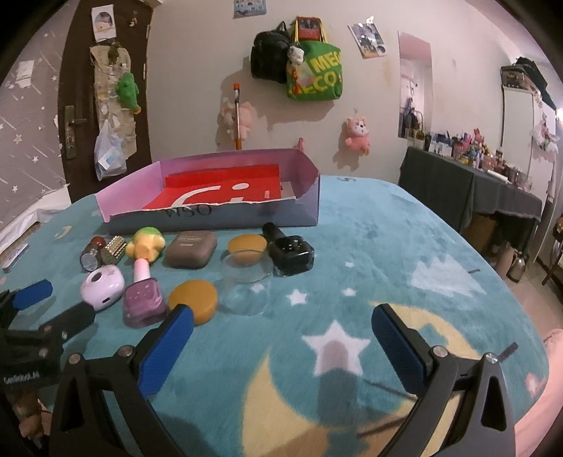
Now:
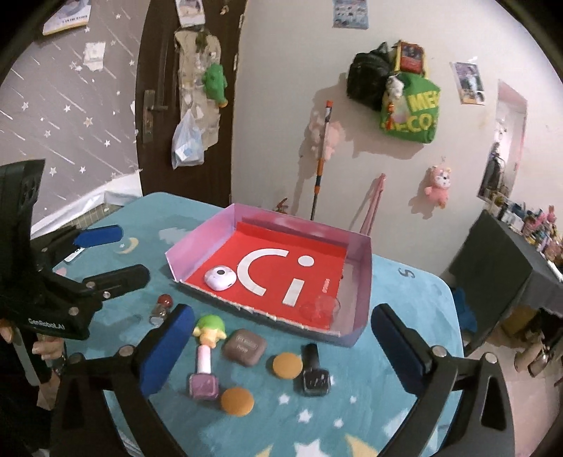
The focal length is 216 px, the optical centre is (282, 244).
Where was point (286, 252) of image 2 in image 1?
[218, 186]
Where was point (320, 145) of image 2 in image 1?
[234, 126]
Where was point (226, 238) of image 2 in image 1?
[157, 194]
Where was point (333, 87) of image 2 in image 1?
[238, 72]
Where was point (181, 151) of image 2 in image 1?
[103, 160]
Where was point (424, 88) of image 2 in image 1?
[325, 50]
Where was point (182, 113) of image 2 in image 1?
[100, 124]
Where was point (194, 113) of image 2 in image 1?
[111, 123]
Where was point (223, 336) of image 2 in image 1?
[163, 243]
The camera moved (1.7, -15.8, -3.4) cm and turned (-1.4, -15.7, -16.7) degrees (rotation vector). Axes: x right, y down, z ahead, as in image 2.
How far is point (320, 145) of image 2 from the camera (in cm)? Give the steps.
Same point in image 1: (234, 126)
Lens distortion: too large to triangulate
Depth ≈ 113.3 cm
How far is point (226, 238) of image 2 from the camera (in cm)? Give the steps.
Same point in image 1: (157, 194)
Lens distortion: too large to triangulate
Depth ≈ 47.4 cm
